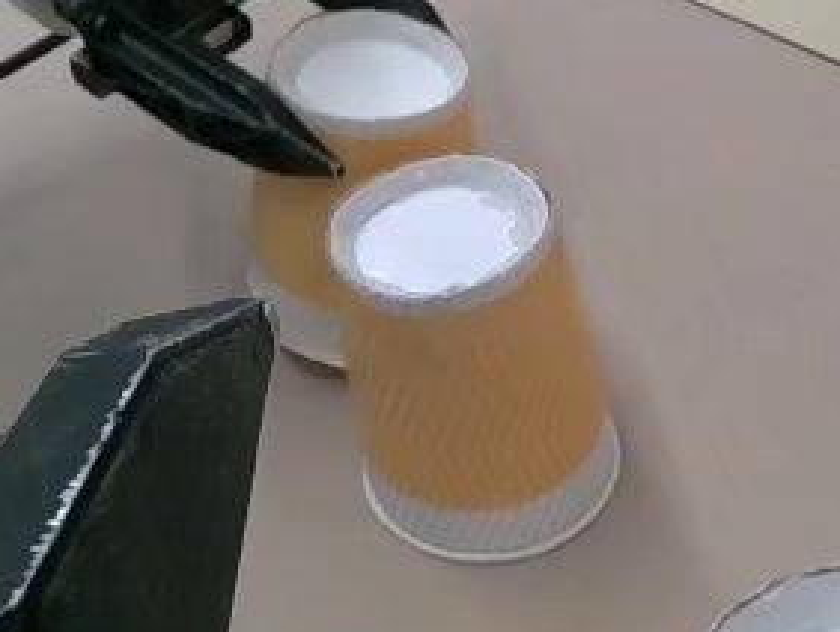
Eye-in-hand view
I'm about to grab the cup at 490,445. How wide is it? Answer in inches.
2.4 in.
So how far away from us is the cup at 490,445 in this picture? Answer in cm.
28.2 cm.
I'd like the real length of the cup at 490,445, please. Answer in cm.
10.3 cm.
